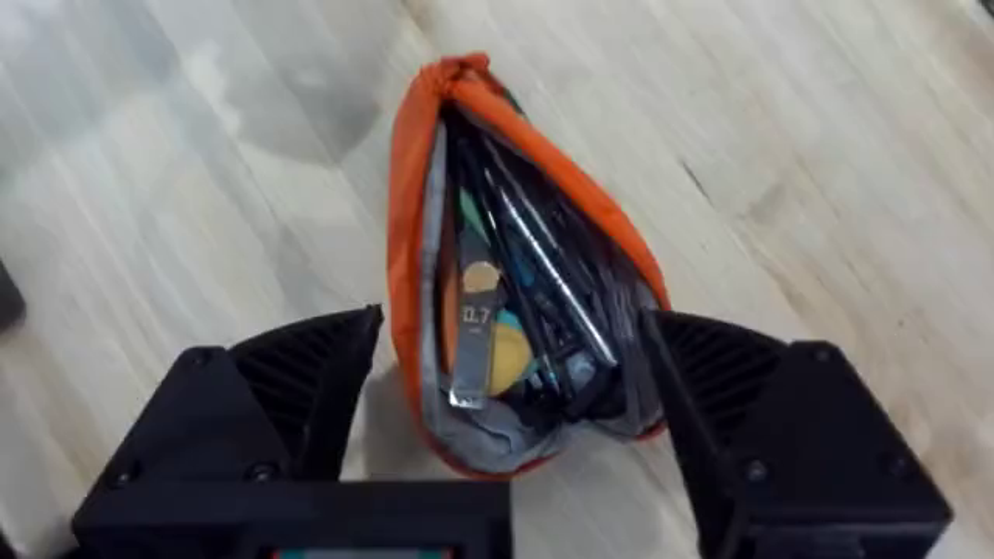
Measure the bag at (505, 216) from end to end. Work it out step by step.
Physical size ≈ 20.6 cm
Endpoints: (468, 57), (560, 447)
Apparent size = √((560 - 468)² + (447 - 57)²) = 401 px
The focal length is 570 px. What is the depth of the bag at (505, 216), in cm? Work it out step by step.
Distance from the camera = focal length · physical size / apparent size = 570 · 20.6 / 401 = 29.3 cm
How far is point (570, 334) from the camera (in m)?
0.312
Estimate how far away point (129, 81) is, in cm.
35.7
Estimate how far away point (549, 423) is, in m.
0.301
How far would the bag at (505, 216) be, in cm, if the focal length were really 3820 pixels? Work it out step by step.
Distance from the camera = focal length · physical size / apparent size = 3820 · 20.6 / 401 = 196.2 cm
